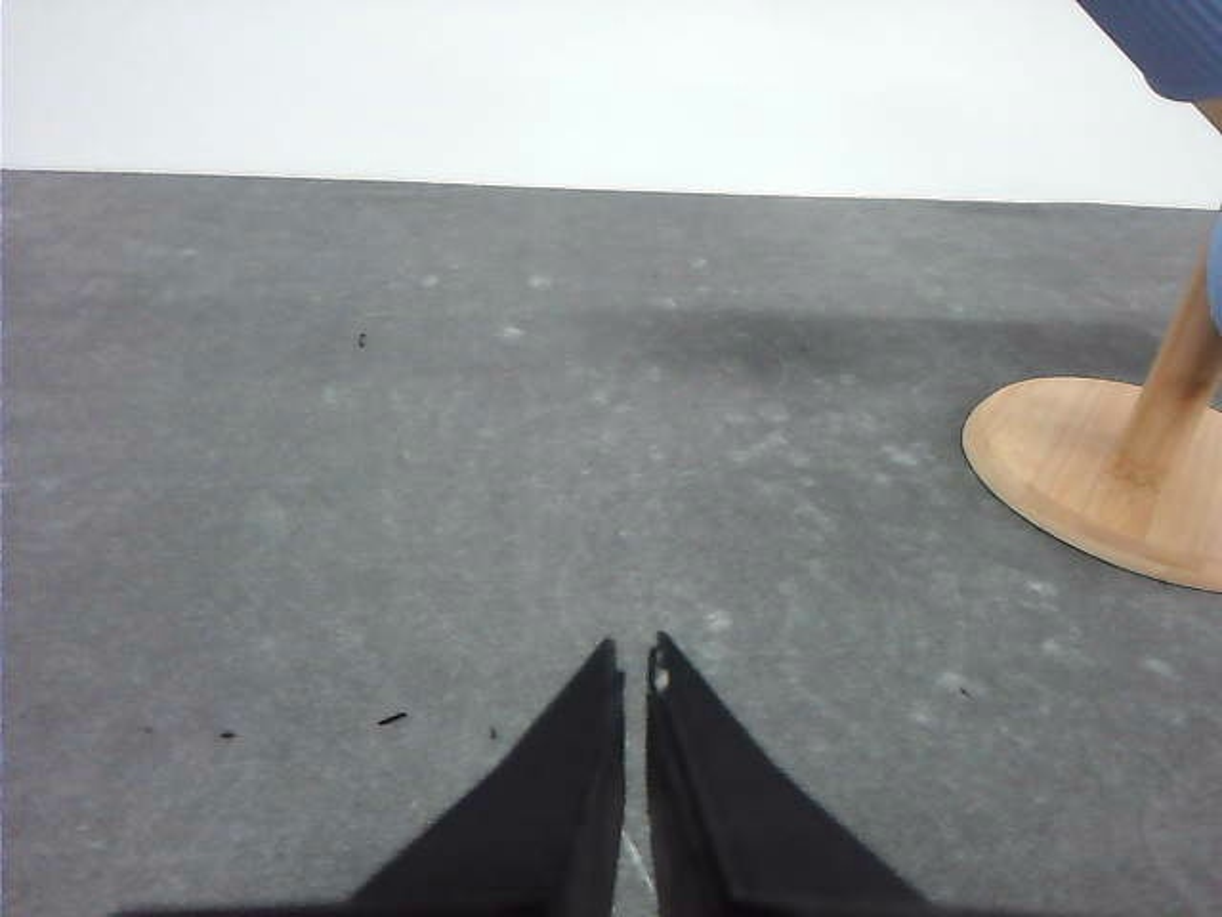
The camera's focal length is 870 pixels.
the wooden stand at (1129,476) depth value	0.371 m
